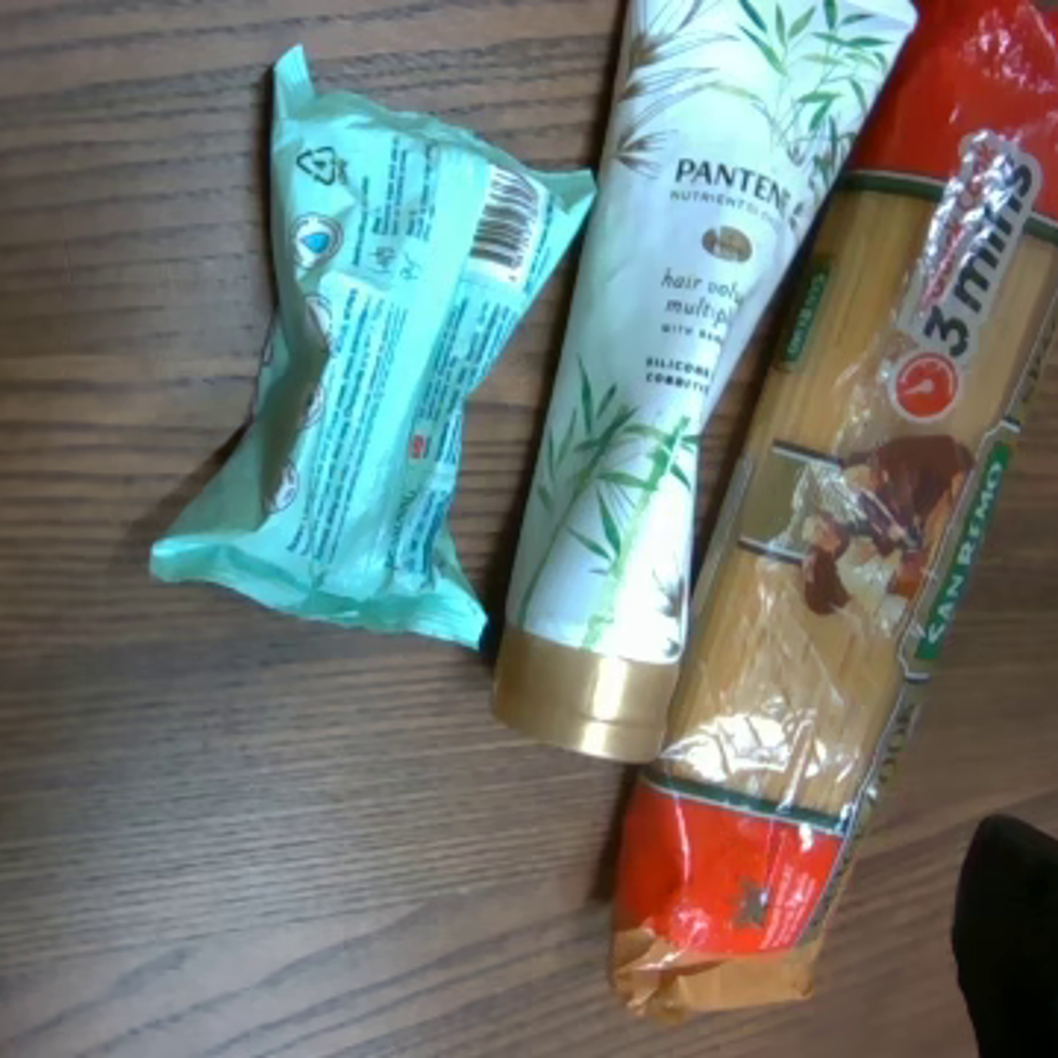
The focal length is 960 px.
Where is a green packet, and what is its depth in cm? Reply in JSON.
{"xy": [421, 233], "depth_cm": 21.7}
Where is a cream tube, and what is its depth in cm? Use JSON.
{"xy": [747, 77], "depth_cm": 23.3}
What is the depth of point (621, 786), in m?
0.30
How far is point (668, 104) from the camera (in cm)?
23.4
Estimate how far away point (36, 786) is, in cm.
24.7
